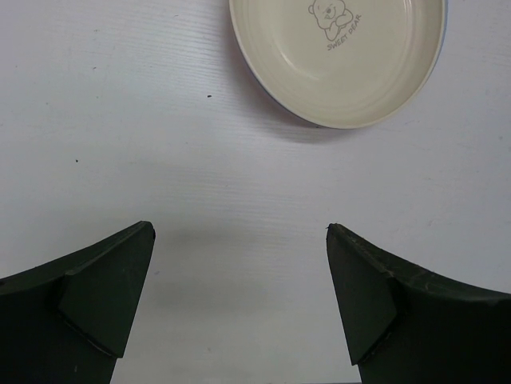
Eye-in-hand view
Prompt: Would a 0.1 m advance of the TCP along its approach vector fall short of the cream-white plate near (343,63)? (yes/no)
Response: Yes

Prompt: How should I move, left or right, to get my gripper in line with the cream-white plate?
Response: Right

